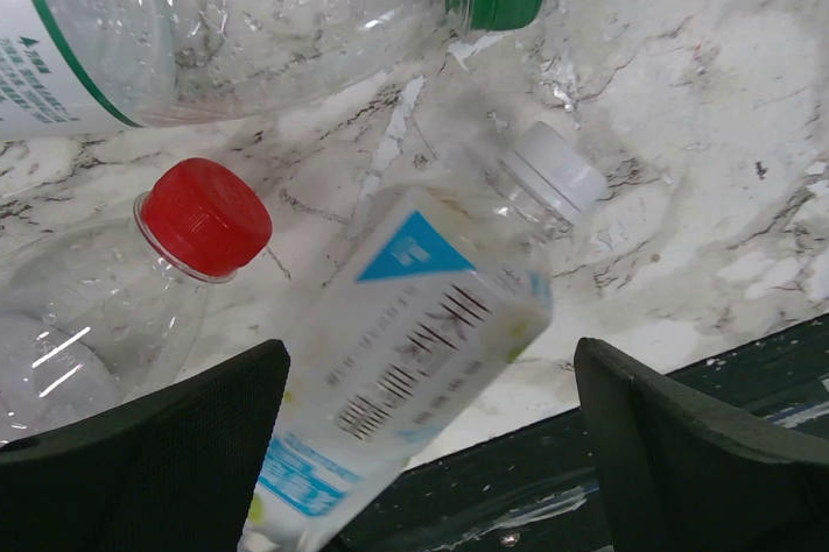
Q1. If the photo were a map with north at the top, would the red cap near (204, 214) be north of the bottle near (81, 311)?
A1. yes

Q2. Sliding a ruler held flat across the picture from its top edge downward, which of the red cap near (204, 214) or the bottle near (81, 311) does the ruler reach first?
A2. the red cap

